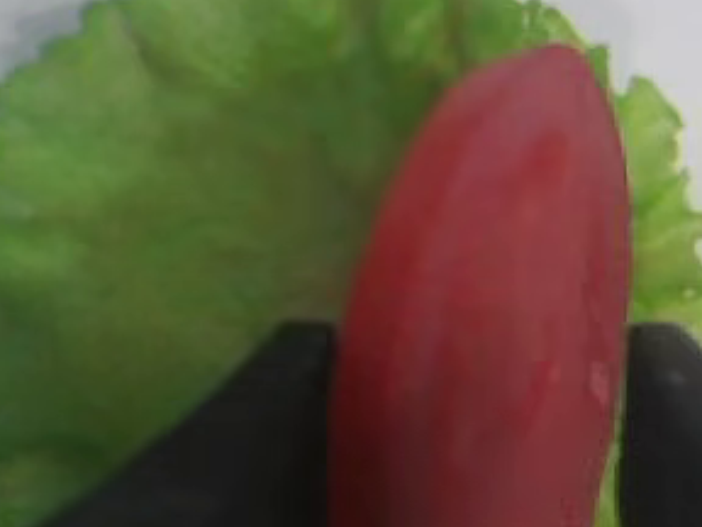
Prompt: Is the point at (x=447, y=262) nearer the camera than the point at (x=147, y=213) is? Answer in JSON.
Response: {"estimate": true}

Prompt: Can you tell how far the point at (x=271, y=120) is from the camera in mm? Answer in JSON.
Response: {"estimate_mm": 175}

Prompt: Can you tell me whether the point at (x=301, y=415) or the point at (x=162, y=220) is closer to the camera? Answer in JSON.
Response: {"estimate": "point at (x=301, y=415)"}

Prompt: camera to the point at (x=442, y=433) longer than camera to the point at (x=615, y=325)? Answer in JSON.
Response: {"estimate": false}

Prompt: Between the point at (x=271, y=120) and the point at (x=162, y=220), how far is it in mm? Answer in JSON.
Response: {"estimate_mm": 21}

